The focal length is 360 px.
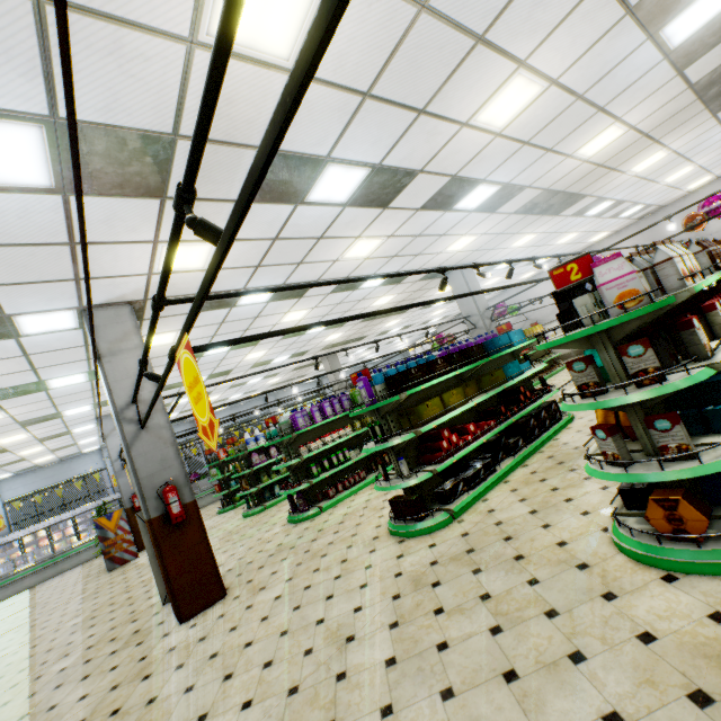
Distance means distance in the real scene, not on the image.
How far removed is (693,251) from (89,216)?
6.62 meters

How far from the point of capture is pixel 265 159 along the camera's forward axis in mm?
1187

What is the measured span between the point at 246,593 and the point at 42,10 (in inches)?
257

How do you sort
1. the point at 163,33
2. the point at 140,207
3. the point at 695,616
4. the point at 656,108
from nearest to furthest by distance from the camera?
1. the point at 695,616
2. the point at 163,33
3. the point at 140,207
4. the point at 656,108

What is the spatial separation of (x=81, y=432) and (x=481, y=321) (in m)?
16.0

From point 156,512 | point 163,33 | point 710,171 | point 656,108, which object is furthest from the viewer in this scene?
point 710,171

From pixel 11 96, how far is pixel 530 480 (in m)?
6.93

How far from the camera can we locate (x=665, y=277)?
308cm

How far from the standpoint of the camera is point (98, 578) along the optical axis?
10836 millimetres

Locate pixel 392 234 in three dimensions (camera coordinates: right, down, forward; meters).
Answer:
(0.67, -2.61, 7.50)

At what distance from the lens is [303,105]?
3.62 meters

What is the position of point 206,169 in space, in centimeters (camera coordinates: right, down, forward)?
(-168, -209, 395)

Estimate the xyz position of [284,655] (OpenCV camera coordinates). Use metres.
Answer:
(-0.75, 2.91, 3.56)

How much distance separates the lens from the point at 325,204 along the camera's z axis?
5.47 m

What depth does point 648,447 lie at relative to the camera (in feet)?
9.78

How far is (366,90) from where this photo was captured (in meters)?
3.75

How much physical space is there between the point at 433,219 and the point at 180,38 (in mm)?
5648

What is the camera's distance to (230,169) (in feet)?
13.4

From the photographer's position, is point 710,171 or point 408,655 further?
point 710,171

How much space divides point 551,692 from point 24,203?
5.79 m

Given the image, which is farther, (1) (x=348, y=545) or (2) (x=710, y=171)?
(2) (x=710, y=171)

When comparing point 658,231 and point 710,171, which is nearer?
point 710,171

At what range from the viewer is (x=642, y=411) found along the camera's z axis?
2.97 meters
